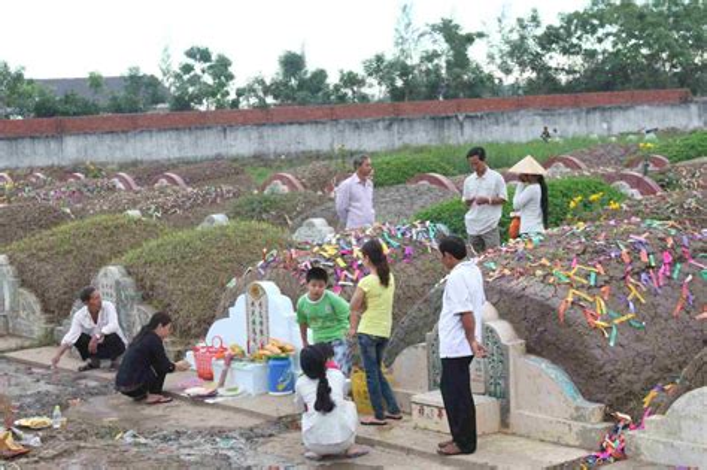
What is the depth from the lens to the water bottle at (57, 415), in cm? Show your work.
Edge pixels: (58, 405), (56, 428)
True size across the view ≈ 20.4 cm
Size in pixels = √((58 − 56)² + (428 − 405)²) = 23 px
Focal length ≈ 1160 px
Depth = focal length × true size ÷ size in pixels = 1160 × 20.4 ÷ 23 = 1028.9 cm
